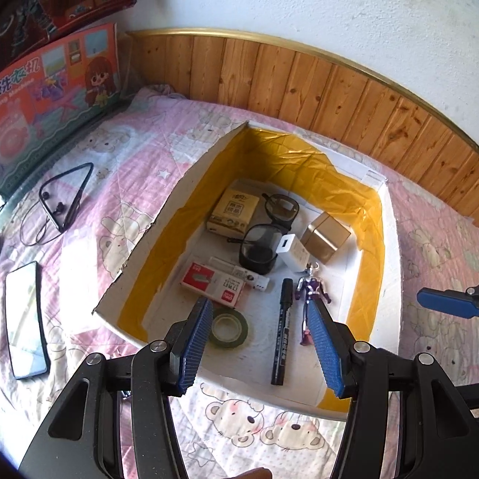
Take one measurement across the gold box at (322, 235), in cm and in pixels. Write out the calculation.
Physical size ≈ 5.1 cm
Opposite edges: (309, 224), (337, 249)
Size in the image = √((337 - 309)² + (249 - 224)²) = 38 px
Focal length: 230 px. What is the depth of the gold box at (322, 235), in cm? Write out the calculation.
Depth = focal length × physical size / size in the image = 230 × 5.1 / 38 = 30.9 cm
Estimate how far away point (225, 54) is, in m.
0.427
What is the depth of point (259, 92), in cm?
50.0
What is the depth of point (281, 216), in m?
0.334
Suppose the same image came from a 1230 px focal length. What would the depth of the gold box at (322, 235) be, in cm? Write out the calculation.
Depth = focal length × physical size / size in the image = 1230 × 5.1 / 38 = 165.1 cm
